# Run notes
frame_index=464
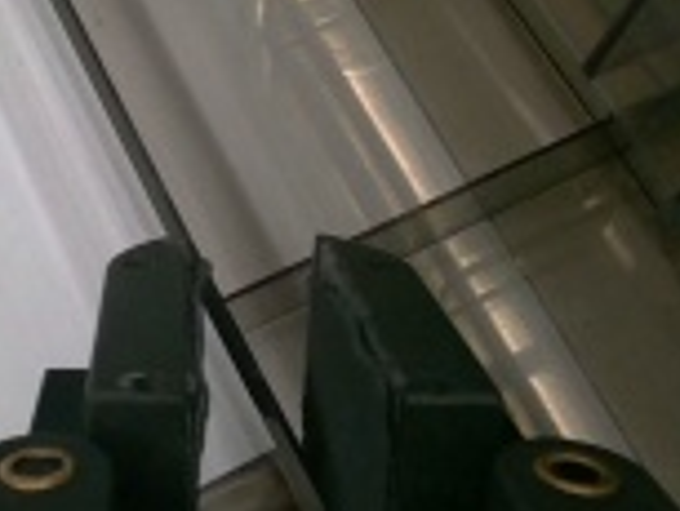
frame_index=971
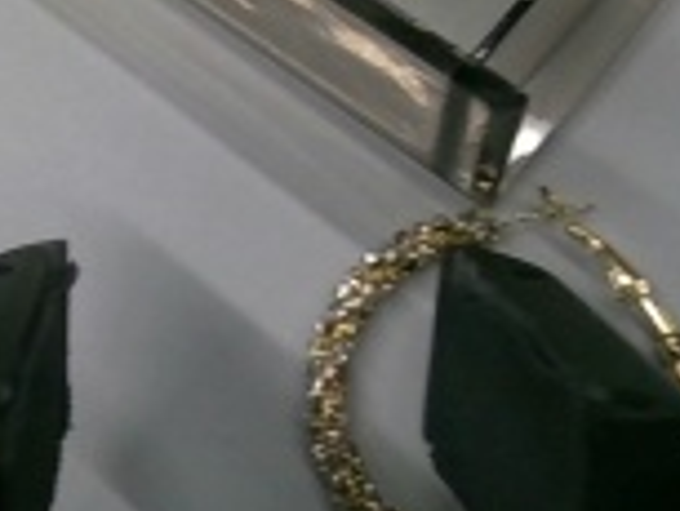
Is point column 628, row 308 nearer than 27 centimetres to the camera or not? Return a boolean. True
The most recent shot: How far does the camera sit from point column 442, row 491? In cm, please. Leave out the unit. 10.9
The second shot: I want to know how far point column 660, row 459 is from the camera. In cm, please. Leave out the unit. 6.9
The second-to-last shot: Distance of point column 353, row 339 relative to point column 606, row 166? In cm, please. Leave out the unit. 8.0
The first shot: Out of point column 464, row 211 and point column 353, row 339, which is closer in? point column 353, row 339
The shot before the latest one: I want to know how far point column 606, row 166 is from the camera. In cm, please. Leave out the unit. 14.9
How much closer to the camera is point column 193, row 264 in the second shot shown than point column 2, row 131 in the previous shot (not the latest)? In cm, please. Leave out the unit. 2.5
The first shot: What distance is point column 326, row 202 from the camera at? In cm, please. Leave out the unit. 14.3
